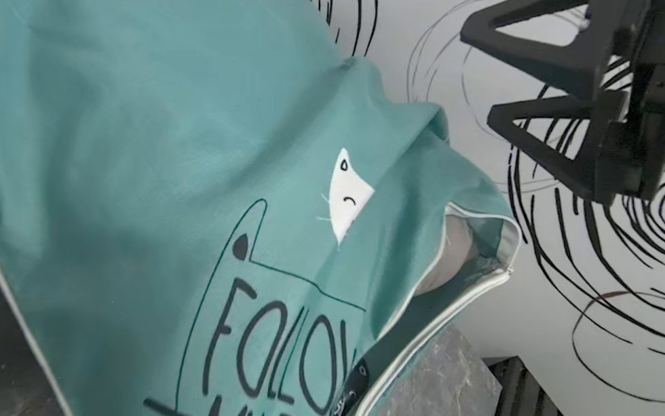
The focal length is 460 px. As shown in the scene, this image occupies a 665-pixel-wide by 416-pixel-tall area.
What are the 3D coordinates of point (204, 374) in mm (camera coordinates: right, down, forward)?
(-52, 62, 180)

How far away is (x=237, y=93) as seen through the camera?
0.761ft

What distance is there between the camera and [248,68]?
0.25m

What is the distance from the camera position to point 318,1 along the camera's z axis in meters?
0.57

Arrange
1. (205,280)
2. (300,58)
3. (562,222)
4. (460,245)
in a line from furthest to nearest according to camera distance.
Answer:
(562,222) → (460,245) → (300,58) → (205,280)

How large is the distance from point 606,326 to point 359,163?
0.41 m

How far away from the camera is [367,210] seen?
0.26 m

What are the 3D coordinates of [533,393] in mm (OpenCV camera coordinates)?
(218, 194, 573)

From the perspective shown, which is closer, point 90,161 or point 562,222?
point 90,161

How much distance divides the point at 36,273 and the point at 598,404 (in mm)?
590

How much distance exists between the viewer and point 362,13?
0.55 metres

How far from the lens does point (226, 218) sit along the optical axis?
0.19 meters

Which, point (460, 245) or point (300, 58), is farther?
point (460, 245)

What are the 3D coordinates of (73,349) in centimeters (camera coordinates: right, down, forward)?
(-11.2, 5.7, 18.5)

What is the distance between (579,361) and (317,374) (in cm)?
44.7

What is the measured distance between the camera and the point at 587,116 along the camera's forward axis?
0.803 ft

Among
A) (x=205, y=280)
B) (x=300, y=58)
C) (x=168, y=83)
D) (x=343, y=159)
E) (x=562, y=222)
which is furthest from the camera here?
(x=562, y=222)

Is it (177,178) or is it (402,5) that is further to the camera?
(402,5)

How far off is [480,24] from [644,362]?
0.42 metres

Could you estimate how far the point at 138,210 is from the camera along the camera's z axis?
0.19 metres

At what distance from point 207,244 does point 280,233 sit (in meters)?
0.04

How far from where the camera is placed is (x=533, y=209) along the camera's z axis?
1.727ft

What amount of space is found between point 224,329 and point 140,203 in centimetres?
6.2
